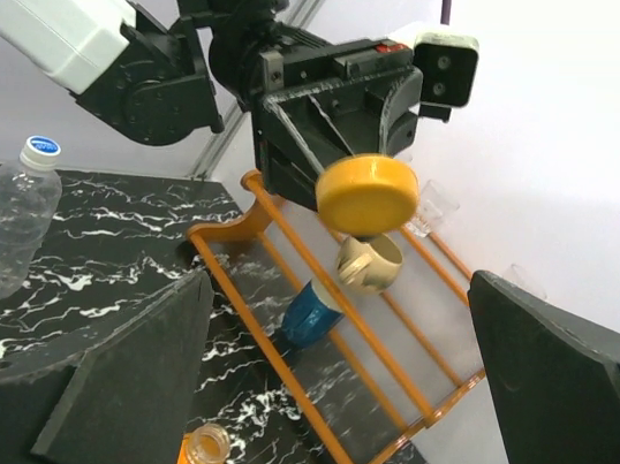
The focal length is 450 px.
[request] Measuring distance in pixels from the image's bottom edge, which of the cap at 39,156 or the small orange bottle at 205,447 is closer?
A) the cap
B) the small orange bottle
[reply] B
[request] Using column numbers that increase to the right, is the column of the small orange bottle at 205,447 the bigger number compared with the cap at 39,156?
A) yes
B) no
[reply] A
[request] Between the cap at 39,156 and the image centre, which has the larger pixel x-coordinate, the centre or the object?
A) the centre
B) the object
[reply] A
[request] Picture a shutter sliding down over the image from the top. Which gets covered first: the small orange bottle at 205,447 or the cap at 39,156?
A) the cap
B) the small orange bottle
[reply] A
